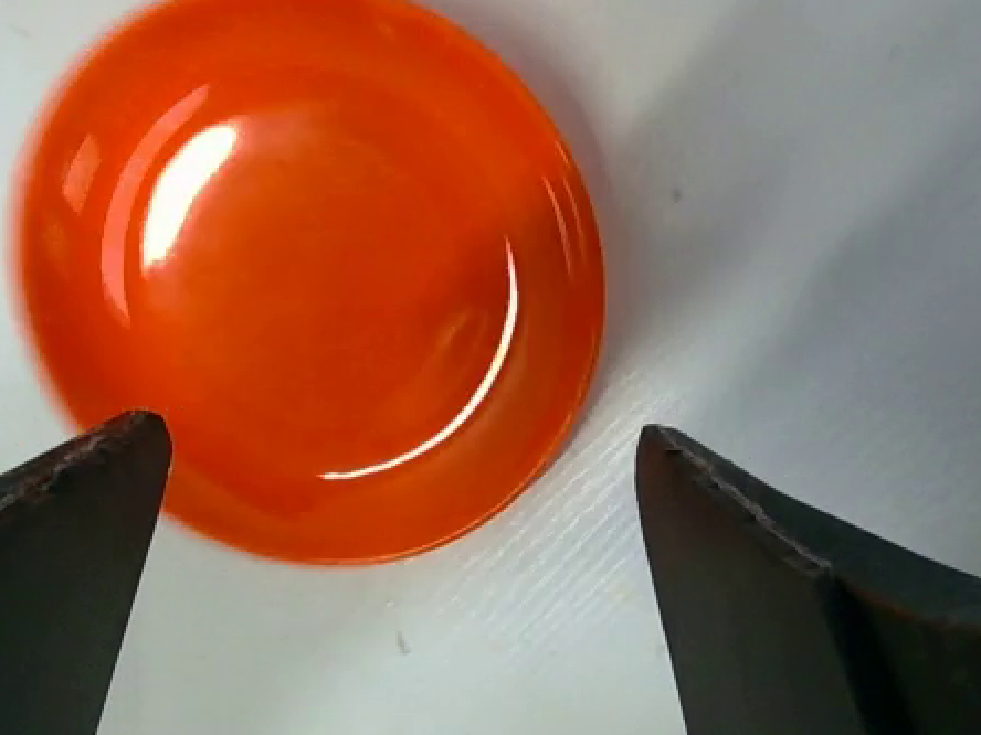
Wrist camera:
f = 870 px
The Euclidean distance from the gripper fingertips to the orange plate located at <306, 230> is 9.9 cm.
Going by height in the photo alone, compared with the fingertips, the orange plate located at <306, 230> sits higher.
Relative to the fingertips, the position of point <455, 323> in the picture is higher.
